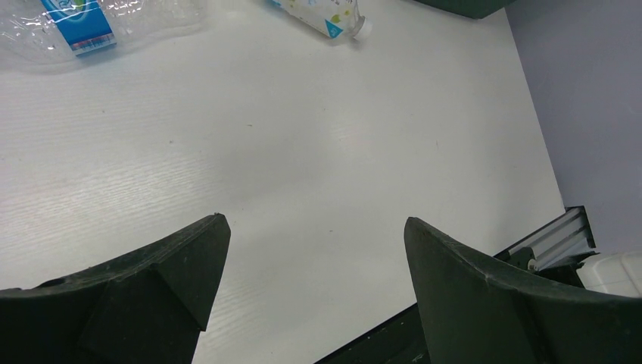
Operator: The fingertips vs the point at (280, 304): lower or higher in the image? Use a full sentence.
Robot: The fingertips are higher in the image.
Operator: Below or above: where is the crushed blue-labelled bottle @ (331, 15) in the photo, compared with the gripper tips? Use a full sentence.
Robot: In the photo, the crushed blue-labelled bottle @ (331, 15) is above the gripper tips.
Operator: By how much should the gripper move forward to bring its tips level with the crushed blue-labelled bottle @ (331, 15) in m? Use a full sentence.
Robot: Counting only the direction the gripper points, the crushed blue-labelled bottle @ (331, 15) is ahead of the jaw tips by 0.350m.
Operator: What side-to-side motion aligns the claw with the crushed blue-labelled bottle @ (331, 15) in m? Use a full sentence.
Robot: The left/right displacement of the crushed blue-labelled bottle @ (331, 15) relative to the tool tip is 0.008m to the right.
